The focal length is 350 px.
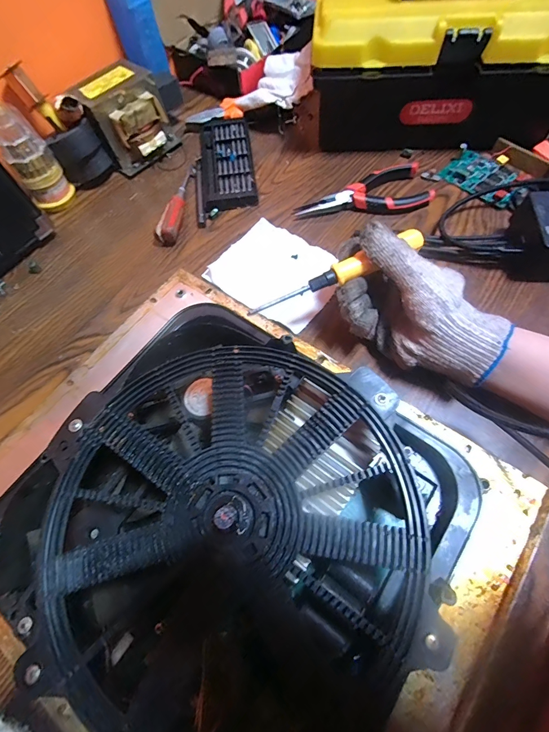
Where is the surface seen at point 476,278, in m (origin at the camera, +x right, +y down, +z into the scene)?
(0.211, -0.092, 0.365)

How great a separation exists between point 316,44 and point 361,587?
0.491 meters

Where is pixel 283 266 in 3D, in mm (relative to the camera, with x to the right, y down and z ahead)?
(10, -110, 386)

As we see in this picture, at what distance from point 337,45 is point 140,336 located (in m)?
0.356

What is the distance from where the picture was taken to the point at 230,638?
0.792ft

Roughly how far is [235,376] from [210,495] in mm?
83

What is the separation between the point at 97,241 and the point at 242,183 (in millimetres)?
188

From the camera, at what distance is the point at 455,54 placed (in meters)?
0.352

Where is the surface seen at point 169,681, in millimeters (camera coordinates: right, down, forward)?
(-65, 195, 215)

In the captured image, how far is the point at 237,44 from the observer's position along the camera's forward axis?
480 mm

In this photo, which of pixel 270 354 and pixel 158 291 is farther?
pixel 158 291

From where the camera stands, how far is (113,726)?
187 millimetres

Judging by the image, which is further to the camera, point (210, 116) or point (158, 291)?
point (210, 116)

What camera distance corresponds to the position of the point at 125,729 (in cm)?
18.9

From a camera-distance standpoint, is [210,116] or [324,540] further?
[210,116]

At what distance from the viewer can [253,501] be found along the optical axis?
0.724ft

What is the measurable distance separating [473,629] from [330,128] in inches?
20.47

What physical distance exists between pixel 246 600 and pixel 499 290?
1.199 feet

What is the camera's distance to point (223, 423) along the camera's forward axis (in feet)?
0.793

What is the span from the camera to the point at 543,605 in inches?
9.71

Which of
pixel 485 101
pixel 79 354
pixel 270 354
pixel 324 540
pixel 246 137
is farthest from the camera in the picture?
pixel 246 137

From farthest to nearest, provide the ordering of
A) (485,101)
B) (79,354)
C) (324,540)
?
(485,101) → (79,354) → (324,540)

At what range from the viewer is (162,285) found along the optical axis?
14.99 inches
